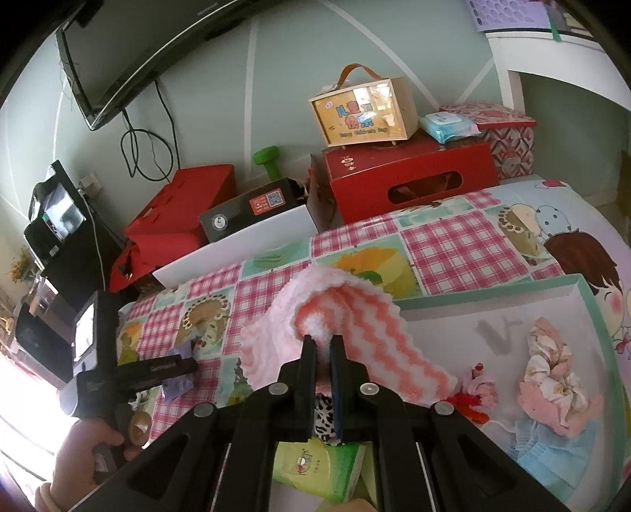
Estimate the true distance between the surface at (126, 238) and the surface at (170, 339). 72.6 centimeters
how far the surface at (299, 369) from the surface at (212, 414) 3.7 centimeters
Is the surface at (299, 369) nearer to the camera than the surface at (212, 414), or the other way round? the surface at (212, 414)
Estimate how far the surface at (411, 242) lies from the surface at (197, 175) in the physical scene. 57.0 centimeters
How far from the camera would you say the surface at (170, 339) is? 33.6 centimeters
Say whether the surface at (282, 282) sits closer to the lens than the surface at (126, 238) does. Return a boolean. true
